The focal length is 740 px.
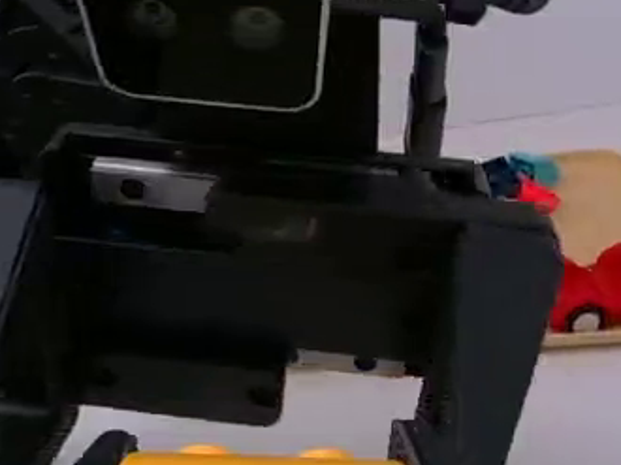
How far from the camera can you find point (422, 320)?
169 millimetres

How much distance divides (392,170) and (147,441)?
39.1cm

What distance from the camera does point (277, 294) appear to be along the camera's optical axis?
167mm

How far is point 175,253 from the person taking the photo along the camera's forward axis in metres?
0.164

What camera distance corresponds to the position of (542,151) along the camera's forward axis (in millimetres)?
755

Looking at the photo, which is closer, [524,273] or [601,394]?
[524,273]

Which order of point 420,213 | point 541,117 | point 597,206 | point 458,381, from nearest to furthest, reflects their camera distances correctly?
point 458,381, point 420,213, point 597,206, point 541,117

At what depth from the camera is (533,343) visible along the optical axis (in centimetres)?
13.4

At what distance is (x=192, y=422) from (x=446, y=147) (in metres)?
0.436

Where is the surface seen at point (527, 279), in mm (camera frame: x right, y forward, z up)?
(40, 140, -9)

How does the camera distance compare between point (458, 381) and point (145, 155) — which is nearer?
point (458, 381)

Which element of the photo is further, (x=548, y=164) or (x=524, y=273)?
(x=548, y=164)

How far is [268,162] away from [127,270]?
0.041 m

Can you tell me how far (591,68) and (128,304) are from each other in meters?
0.740

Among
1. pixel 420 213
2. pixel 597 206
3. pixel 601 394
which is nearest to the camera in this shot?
pixel 420 213

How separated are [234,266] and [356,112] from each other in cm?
4.3

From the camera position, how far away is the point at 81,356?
0.178 meters

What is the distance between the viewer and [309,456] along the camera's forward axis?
79mm

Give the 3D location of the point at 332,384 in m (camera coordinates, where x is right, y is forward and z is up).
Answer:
(0.014, 0.515, -0.104)

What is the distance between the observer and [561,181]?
0.686 metres

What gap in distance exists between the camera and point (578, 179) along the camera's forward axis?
684 millimetres

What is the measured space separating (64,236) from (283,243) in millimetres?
50

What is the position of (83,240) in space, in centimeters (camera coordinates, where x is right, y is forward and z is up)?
(-5.2, 16.6, -0.2)
